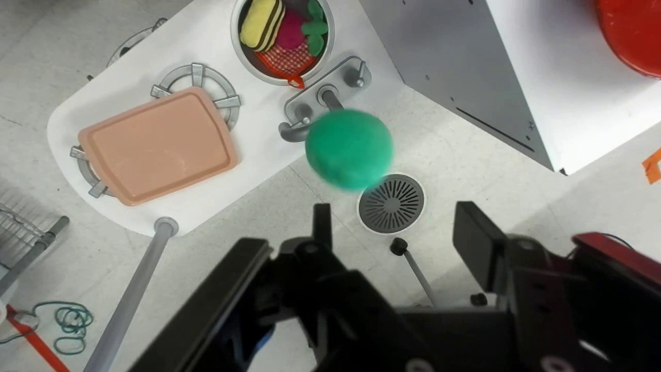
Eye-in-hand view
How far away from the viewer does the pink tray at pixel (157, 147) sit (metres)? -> approximately 0.624 metres
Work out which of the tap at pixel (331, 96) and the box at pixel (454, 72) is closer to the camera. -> the box
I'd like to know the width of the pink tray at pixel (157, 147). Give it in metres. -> approximately 0.149 metres
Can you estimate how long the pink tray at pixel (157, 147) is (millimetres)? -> approximately 227 millimetres
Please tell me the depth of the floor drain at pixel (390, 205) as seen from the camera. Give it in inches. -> approximately 48.7 inches
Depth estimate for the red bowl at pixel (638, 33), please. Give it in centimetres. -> approximately 25.1 centimetres
